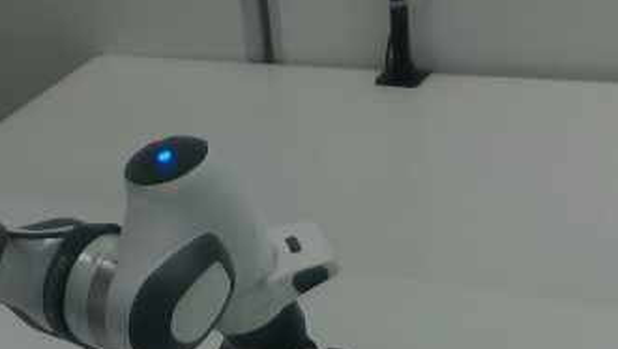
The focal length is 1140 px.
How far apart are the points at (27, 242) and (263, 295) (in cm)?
20.2
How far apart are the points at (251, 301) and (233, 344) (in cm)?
7.4
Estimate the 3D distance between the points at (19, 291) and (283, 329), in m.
0.239
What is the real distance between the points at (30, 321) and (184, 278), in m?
0.158
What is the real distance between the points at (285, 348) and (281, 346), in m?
0.005
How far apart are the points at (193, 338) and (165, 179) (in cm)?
12.5
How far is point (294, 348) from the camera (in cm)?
102.7
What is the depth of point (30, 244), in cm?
90.8
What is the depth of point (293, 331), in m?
1.018
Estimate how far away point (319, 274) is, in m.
0.977
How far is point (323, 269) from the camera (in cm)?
97.4
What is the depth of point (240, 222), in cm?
91.6
